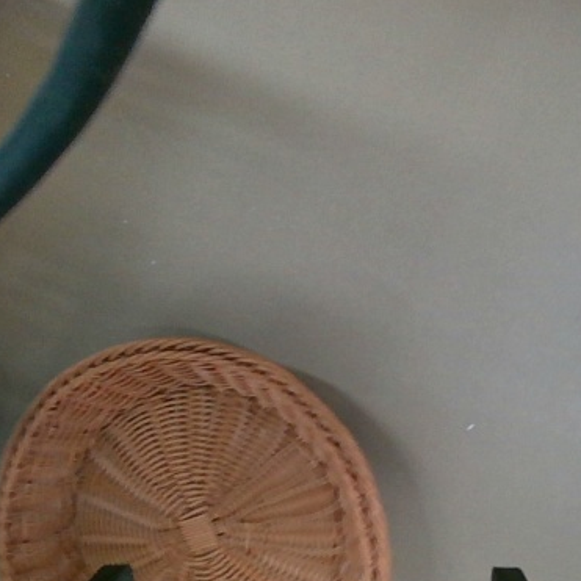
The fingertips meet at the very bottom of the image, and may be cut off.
**How much left-right adjustment before the fingers are lined up with the round reddish-brown wicker basket at pixel (194, 537)? I need it in m. Leave out the unit. Use signs: + is left.**
0.113

**What is the projected distance from the fingertips to the round reddish-brown wicker basket at pixel (194, 537) along the approach direction? I need it in m. Leave out the unit.**
0.279

